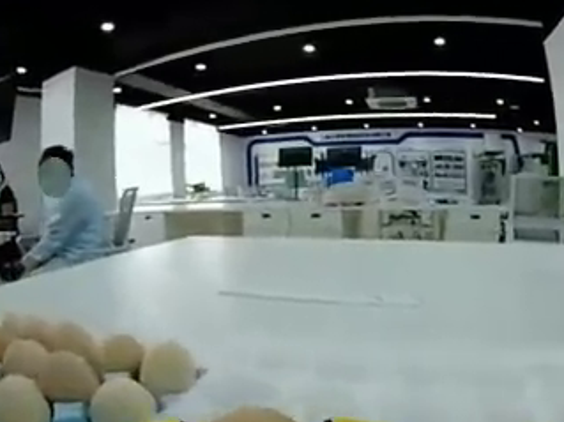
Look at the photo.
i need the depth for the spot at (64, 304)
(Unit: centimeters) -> 49.5 centimeters
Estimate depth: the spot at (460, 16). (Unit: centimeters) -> 335.8 centimeters
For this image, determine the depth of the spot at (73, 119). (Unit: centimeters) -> 389.9 centimeters
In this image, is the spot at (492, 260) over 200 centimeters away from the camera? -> no
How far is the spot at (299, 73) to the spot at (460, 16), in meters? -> 2.670 meters
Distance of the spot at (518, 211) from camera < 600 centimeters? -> yes
